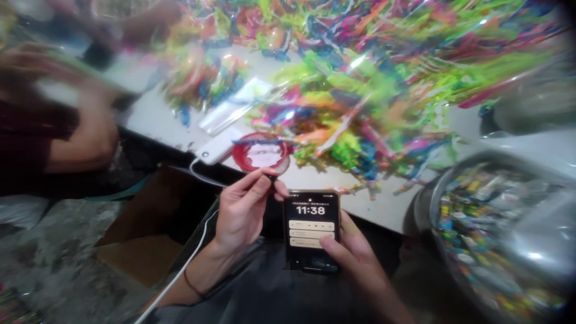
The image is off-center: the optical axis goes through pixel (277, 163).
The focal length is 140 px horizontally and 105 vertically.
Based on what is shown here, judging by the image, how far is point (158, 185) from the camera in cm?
68.5

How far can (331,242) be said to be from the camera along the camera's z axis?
0.547ft

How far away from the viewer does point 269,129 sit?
40.9 cm

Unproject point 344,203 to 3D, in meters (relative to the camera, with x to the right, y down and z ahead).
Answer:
(0.159, 0.127, 0.340)

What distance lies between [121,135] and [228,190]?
0.64 m

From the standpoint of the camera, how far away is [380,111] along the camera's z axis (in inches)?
11.63

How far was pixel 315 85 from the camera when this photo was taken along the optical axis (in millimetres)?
319

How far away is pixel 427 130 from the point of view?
364 millimetres

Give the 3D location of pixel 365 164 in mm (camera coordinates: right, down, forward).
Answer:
(204, 5, 332)

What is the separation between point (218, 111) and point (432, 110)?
23.53 inches

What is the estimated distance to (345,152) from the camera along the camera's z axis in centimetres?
32.2

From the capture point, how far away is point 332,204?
19.4 cm

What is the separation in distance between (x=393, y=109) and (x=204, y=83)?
0.55 m

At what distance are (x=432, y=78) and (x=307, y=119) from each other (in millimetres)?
383

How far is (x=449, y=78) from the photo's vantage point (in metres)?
0.38

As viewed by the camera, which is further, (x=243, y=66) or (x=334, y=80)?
(x=243, y=66)

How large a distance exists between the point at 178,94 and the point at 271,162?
0.43 metres

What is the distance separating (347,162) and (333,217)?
19.4 centimetres

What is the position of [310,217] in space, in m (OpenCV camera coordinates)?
(0.046, 0.103, 0.201)

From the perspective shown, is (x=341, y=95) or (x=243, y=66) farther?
(x=243, y=66)
